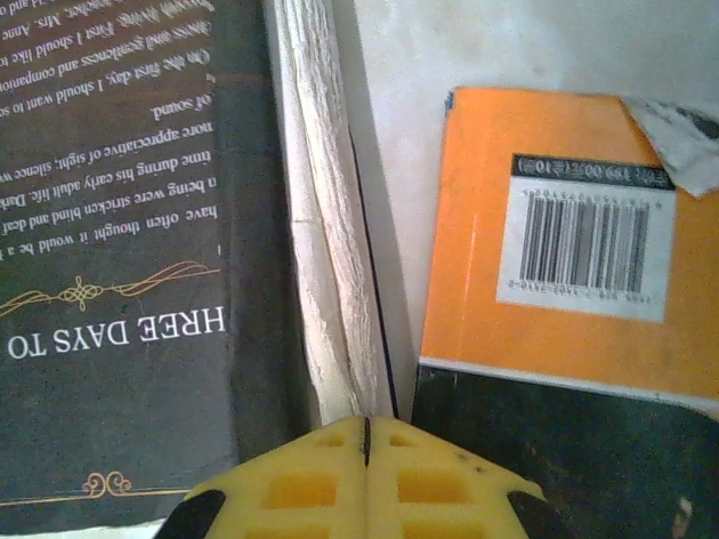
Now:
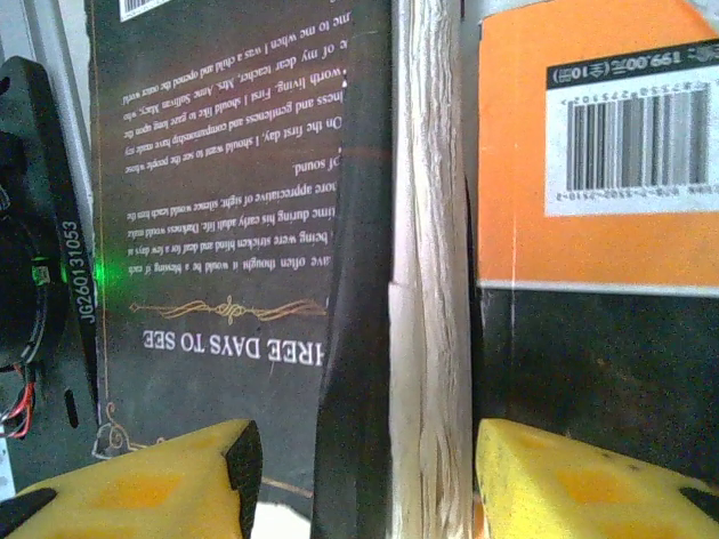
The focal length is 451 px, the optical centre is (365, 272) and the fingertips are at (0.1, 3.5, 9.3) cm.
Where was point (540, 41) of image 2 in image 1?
[509, 126]
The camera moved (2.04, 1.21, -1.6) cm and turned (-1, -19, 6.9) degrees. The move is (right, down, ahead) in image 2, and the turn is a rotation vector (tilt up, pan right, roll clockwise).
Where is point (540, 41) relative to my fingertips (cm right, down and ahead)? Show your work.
Match in image 1: (509, 126)
Lens distortion: small
With the camera's turn undone = (509, 126) rotated by (1, 19, -6.9) degrees = (678, 61)
Disparity in x = 678 − 540 = 138 px
Pixels from centre = 678 − 365 = 313 px
Depth = (focal length × move right − pixels from centre × move ahead) / disparity = (451 × 2.04 − 313 × (-1.6)) / 138 = (920.04 − (-500.8)) / 138 = 1420.84 / 138 = 10.3 cm
Right of the camera = (x − centre x) × depth / focal length = (540 − 365) × 10.3 / 451 = 4.0 cm
Down from the camera = (y − centre y) × depth / focal length = (41 − 272) × 10.3 / 451 = -5.3 cm
Offset = (right, down, depth) − fingertips = (4.0, -5.3, 10.3) − (0.1, 3.5, 9.3) = (3.9, -8.8, 1.0) cm
Would the fingertips close on that exact spot? no
